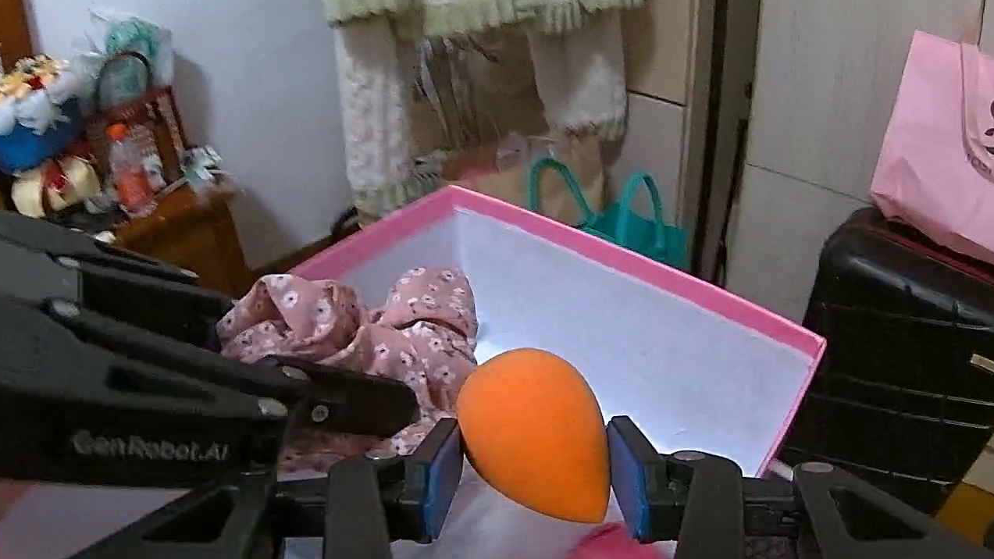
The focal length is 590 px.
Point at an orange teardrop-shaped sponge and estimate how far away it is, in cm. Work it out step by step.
Location: (529, 414)
Opposite edges: (517, 349), (548, 515)
Apparent size = √((548 - 517)² + (515 - 349)²) = 169 px
Real size ≈ 4.1 cm
Distance from the camera = focal length × real size / apparent size = 590 × 4.1 / 169 = 14.3 cm
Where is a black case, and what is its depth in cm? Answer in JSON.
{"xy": [931, 336], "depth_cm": 63.2}
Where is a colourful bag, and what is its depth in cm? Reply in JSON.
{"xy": [992, 156], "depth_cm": 55.8}
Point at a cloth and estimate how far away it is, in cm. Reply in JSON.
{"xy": [420, 340], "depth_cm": 18.2}
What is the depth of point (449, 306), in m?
0.20
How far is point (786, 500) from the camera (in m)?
0.08
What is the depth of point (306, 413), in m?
0.12
